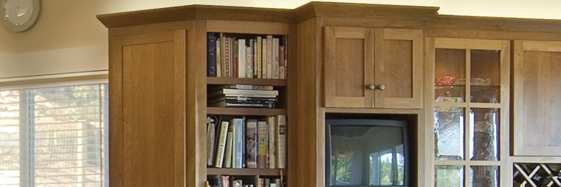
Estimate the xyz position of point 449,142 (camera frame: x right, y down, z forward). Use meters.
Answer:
(0.84, 0.25, 5.55)

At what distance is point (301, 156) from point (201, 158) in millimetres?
492

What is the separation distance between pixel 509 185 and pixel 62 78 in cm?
238

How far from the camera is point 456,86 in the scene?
5.60m

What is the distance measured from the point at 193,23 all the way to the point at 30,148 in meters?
1.27

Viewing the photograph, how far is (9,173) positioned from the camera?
19.0ft

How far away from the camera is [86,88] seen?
5.67m

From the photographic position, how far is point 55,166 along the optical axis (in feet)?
18.7

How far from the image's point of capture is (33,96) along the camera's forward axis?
578 centimetres

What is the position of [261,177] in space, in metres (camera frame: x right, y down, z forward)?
(-0.09, 0.41, 5.30)

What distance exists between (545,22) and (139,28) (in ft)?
6.85

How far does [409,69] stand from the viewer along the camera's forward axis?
5.36m

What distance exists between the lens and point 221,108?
5.19m

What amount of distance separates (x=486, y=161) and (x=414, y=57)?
69 cm

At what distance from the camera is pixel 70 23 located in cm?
570

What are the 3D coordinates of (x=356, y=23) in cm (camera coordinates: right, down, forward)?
(36, -33, 528)

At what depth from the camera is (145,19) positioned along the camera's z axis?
5.26 m

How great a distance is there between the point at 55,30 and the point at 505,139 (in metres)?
2.41
